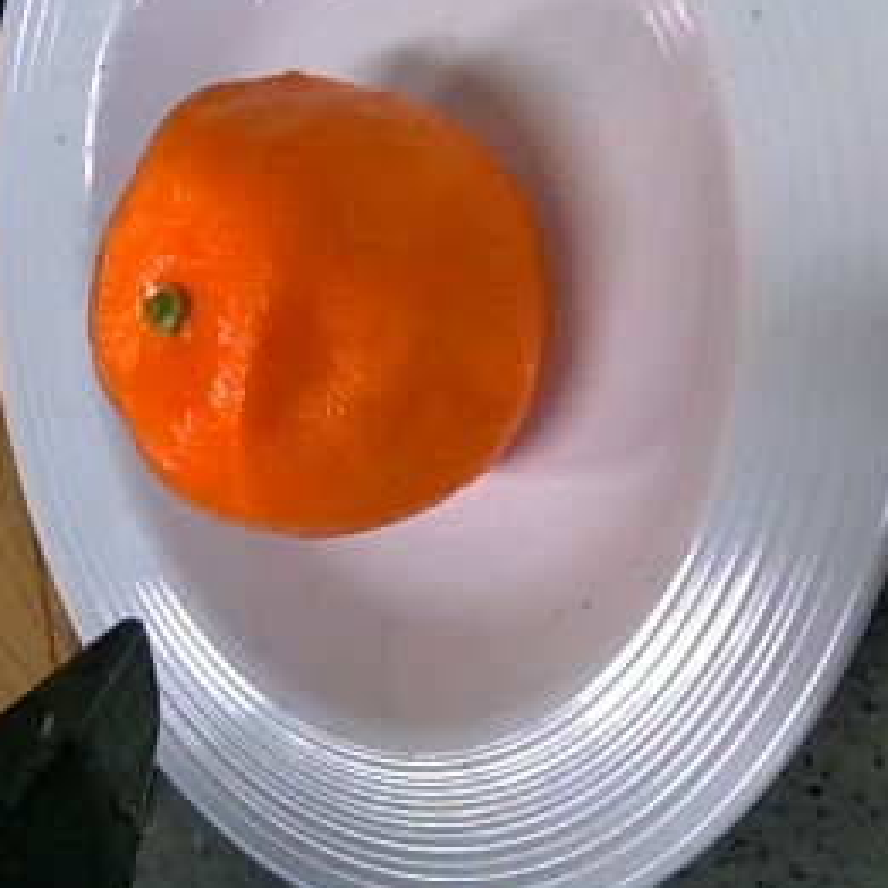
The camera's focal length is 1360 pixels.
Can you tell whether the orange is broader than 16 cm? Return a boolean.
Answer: false
